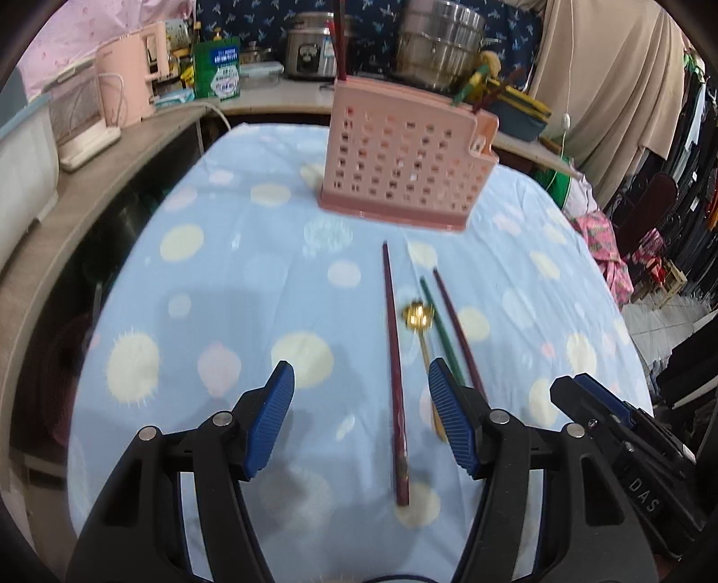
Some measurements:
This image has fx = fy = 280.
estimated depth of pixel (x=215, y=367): 18.0 cm
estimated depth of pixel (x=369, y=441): 17.0 cm
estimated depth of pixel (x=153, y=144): 30.5 cm
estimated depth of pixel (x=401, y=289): 25.2 cm
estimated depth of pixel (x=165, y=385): 16.2 cm
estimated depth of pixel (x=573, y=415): 10.7 cm
